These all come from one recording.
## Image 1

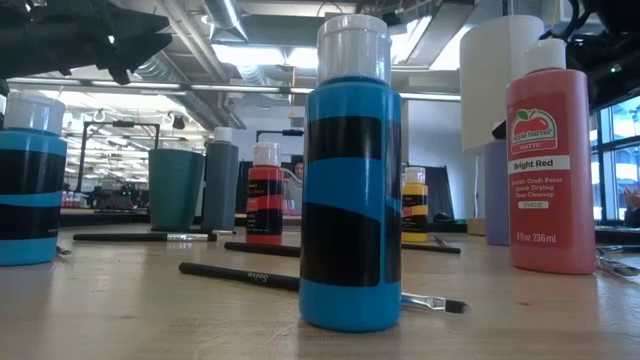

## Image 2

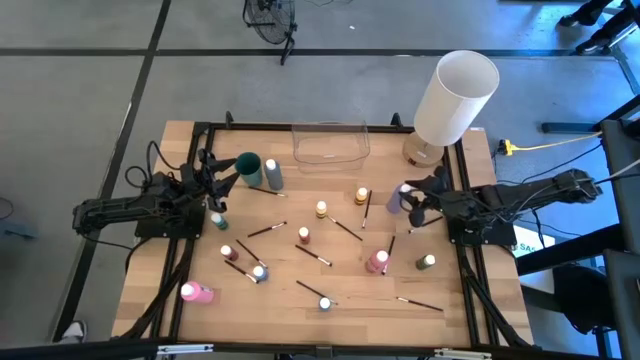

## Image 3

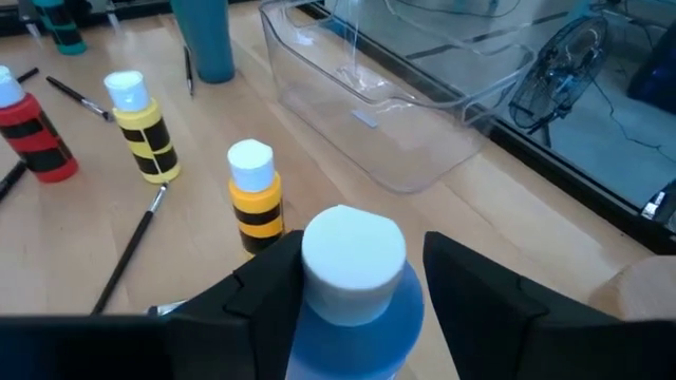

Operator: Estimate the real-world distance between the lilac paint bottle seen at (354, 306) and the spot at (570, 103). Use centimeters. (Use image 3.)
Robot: 175.8 centimeters
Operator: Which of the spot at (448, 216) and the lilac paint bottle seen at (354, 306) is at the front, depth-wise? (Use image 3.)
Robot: The lilac paint bottle seen at (354, 306)
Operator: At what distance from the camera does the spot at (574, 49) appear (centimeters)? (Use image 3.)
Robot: 157.8 centimeters
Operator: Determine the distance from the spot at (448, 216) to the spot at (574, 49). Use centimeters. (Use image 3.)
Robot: 174.7 centimeters
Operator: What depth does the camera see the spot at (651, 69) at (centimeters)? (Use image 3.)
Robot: 205.1 centimeters
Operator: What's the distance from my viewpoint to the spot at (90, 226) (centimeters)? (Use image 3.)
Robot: 28.2 centimeters
